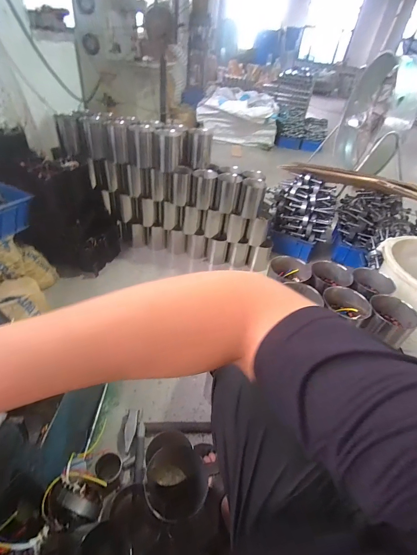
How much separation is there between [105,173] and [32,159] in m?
0.313

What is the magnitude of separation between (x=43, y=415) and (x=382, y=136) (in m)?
2.216

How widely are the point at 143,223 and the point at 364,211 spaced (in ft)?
4.081

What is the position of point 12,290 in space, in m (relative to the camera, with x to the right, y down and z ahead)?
(-0.717, 0.048, 1.019)

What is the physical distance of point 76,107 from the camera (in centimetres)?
177.2

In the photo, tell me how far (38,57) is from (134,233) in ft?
3.353

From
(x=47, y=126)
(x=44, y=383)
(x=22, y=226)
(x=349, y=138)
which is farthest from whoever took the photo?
(x=349, y=138)

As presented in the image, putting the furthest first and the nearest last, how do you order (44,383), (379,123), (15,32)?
(379,123)
(15,32)
(44,383)

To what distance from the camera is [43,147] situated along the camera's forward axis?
66.61 inches

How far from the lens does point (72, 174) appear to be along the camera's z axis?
1210 mm

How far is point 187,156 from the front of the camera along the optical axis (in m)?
1.378

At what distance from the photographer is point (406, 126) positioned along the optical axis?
1.695 meters

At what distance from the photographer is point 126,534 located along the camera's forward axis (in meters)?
0.652

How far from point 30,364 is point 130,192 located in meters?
1.330

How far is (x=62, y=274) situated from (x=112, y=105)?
141.8cm

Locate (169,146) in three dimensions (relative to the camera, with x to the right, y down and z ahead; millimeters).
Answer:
(-176, -592, 1255)

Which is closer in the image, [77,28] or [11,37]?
[11,37]

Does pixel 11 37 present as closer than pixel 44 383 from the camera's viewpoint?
No

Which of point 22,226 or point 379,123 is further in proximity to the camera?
point 379,123

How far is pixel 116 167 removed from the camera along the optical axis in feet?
4.512

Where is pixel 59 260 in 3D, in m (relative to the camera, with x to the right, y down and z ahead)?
(-0.709, -0.079, 1.322)

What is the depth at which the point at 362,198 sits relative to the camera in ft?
5.250

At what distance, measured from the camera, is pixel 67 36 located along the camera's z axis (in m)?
1.826
